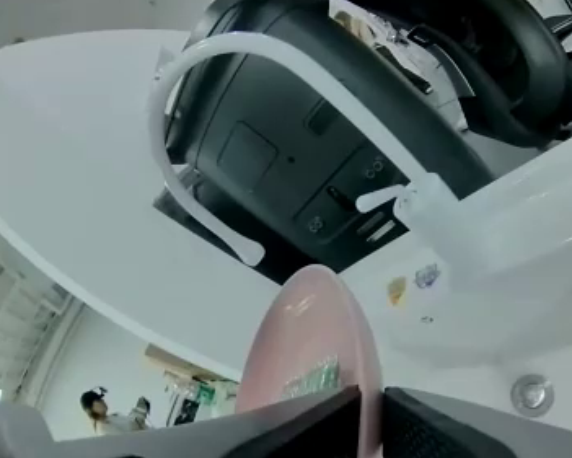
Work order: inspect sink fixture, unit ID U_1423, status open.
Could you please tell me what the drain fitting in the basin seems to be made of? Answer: It looks like metal.
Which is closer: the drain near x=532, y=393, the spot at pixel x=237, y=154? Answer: The drain near x=532, y=393
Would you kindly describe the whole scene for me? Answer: A gripper holds a pink, rounded object near a white sink with a curved white faucet. A large black object with panels and small markings is behind the faucet, beside a broad white surface. In the background at the lower left, a person with dark hair can be seen in a bright room.
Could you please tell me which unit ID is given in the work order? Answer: U_1423
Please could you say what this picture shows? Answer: It shows a close, tilted view of a gripper holding a pink object beside a white sink and faucet, with a large black object behind them.
